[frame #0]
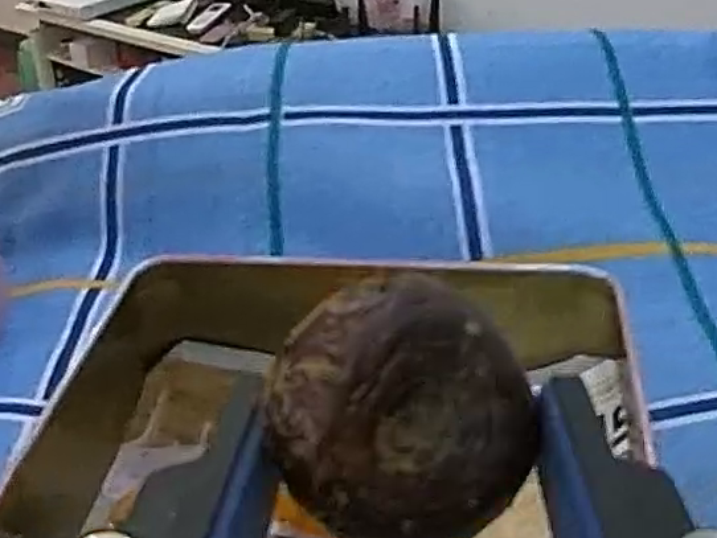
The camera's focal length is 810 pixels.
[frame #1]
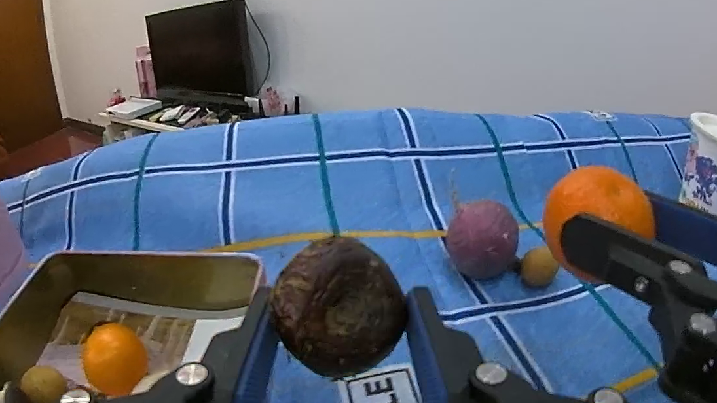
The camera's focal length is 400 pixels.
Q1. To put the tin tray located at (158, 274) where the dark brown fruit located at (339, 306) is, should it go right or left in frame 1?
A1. right

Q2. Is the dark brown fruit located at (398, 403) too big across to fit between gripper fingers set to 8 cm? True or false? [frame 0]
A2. False.

